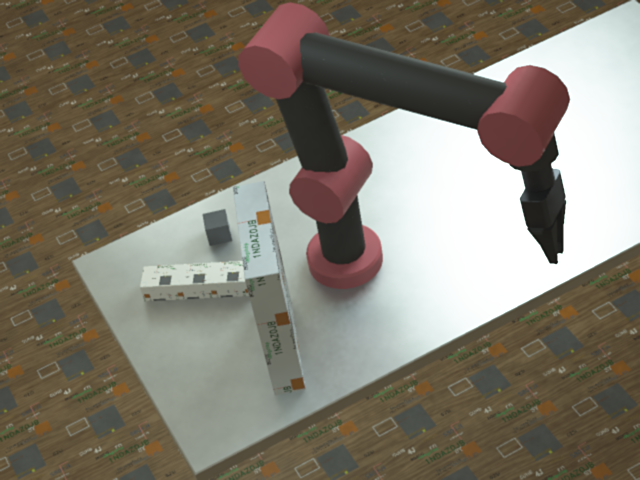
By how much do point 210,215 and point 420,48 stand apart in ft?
5.809

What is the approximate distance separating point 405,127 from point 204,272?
500 mm

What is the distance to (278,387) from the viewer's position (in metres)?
2.124

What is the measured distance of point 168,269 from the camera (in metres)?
2.304

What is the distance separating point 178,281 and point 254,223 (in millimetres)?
319

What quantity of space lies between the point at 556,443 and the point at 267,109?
139.2 centimetres

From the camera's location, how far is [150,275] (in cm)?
230.0

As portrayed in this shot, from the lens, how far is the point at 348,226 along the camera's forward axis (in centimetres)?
220.3

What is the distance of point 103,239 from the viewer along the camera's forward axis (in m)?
3.623

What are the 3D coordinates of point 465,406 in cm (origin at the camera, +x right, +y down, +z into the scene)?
(33.1, 37.9, 309.8)

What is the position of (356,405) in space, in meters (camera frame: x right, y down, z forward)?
(0.084, 0.382, 3.140)

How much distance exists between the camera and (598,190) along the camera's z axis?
235.0cm

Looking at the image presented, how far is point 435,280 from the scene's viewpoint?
2258 mm

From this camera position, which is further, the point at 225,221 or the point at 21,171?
the point at 21,171

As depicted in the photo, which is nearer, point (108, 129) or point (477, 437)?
point (477, 437)

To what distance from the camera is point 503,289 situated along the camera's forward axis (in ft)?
7.301

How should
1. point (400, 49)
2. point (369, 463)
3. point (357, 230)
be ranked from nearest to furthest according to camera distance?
point (357, 230) < point (369, 463) < point (400, 49)
